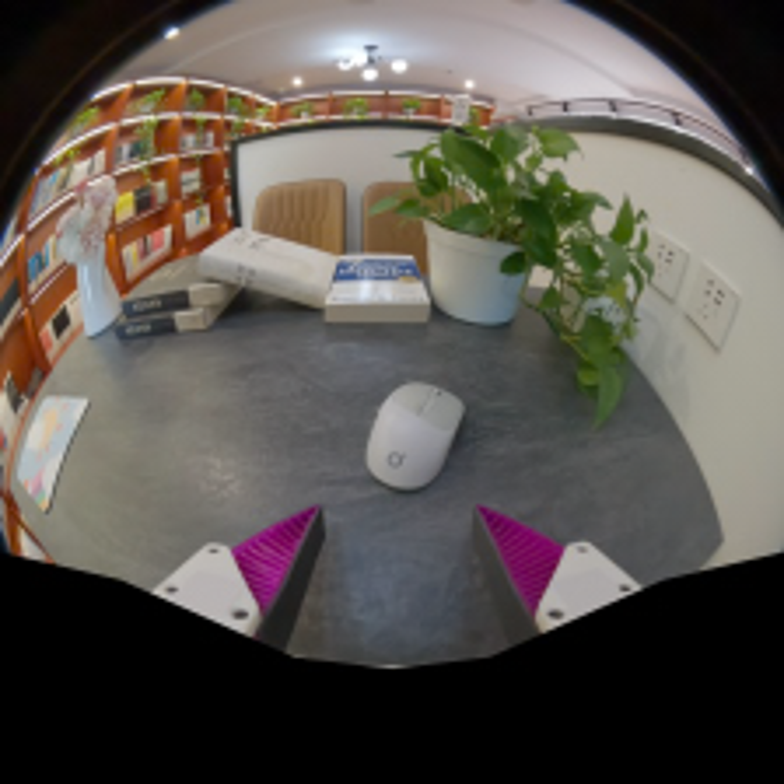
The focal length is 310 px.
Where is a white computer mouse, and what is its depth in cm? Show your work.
Position in the image: (411, 435)
Edges: (375, 421), (446, 449)
Apparent span = √((446 - 375)² + (449 - 421)²) = 76 px
Real span ≈ 5.9 cm
Depth = focal length × real span / apparent span = 310 × 5.9 / 76 = 24.1 cm
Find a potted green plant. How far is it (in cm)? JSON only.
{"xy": [519, 215], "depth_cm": 25.0}
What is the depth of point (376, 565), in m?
0.183
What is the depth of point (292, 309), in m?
0.430
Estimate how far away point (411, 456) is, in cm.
22.0
